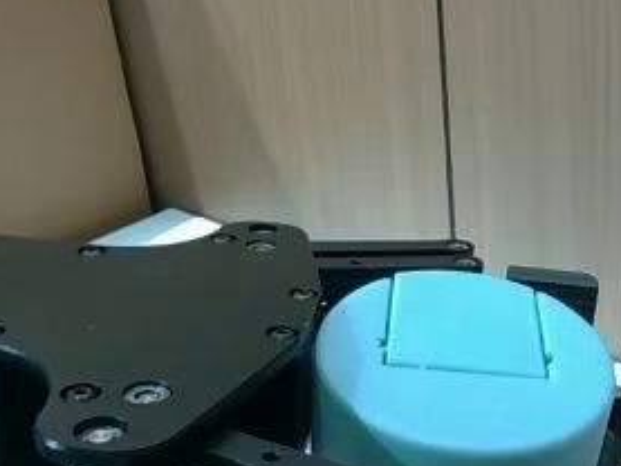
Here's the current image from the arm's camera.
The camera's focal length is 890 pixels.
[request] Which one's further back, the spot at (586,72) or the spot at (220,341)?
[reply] spot at (586,72)
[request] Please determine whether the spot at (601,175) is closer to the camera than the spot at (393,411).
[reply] Nope
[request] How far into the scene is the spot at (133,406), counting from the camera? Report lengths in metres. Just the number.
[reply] 0.112
